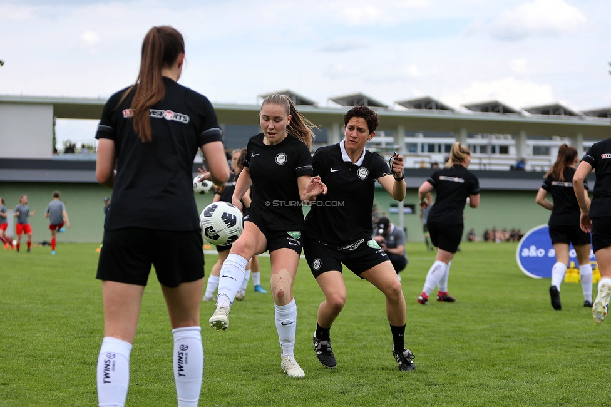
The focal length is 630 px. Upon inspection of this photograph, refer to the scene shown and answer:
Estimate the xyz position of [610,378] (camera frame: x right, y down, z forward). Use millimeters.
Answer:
(2393, 1375, 4957)

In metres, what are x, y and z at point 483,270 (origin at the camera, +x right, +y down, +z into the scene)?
(4.96, 1.87, 17.58)

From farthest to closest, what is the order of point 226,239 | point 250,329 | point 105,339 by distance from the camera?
point 250,329
point 226,239
point 105,339

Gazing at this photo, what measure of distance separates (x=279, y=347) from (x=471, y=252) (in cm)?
2248

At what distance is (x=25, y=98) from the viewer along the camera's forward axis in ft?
131

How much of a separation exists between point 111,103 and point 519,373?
154 inches

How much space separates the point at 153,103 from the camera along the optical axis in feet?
10.1

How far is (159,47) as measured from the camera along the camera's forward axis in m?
3.14

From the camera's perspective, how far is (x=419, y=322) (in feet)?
26.2

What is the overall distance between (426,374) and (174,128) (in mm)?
3167

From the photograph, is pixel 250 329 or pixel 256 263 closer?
pixel 250 329

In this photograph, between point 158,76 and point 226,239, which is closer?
point 158,76

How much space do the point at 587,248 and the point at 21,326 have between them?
7.73m

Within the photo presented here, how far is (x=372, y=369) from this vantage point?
17.6 feet

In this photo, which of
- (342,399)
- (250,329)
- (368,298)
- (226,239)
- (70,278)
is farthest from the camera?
(70,278)

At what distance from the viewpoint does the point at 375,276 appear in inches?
205

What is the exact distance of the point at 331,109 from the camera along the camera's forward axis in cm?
4603

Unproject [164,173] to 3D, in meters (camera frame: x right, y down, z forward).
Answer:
(-0.69, -0.15, 3.09)

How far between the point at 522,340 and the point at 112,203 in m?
5.14

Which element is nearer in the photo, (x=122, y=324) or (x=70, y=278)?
(x=122, y=324)

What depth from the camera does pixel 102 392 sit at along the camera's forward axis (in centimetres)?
297

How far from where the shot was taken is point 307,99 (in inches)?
1836

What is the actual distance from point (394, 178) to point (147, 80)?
274cm
